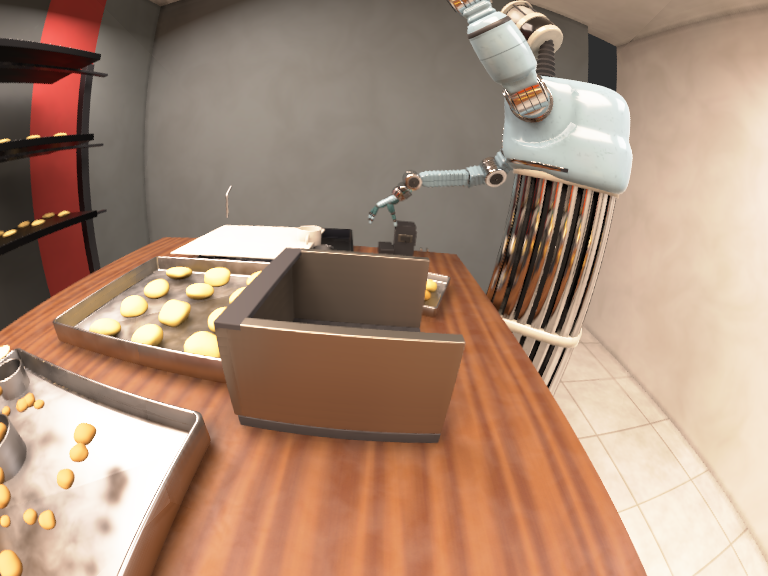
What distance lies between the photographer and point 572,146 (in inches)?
25.04

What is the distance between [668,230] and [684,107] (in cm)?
91.0

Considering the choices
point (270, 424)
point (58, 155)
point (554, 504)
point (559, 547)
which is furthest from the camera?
point (58, 155)

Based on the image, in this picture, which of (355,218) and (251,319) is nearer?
(251,319)

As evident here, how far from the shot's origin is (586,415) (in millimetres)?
1497

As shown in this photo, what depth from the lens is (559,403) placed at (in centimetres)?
160.9

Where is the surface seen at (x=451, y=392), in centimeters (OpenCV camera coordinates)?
(8.7, 13.4, 38.6)

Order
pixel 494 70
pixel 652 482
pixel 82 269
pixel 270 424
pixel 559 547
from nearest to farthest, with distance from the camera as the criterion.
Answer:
pixel 559 547 → pixel 270 424 → pixel 494 70 → pixel 652 482 → pixel 82 269

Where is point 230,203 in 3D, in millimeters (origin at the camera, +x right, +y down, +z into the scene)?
(-1198, -659, 2211)

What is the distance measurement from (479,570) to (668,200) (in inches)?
97.34

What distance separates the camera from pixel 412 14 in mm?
1668

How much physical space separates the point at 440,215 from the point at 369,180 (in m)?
0.579

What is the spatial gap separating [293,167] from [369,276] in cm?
180.9

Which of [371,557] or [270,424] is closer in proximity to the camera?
[371,557]

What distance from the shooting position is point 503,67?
535 mm

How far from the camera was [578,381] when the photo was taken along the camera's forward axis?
5.918 feet

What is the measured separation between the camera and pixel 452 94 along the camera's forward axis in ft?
6.294

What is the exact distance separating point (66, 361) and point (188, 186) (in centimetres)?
216.8

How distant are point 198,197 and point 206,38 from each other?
4.408 ft

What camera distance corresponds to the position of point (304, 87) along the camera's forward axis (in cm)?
189.1

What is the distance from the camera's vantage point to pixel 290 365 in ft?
1.208

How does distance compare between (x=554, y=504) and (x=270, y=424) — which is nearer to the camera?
(x=554, y=504)

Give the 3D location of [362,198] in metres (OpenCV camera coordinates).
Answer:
(-0.155, -0.646, 2.221)
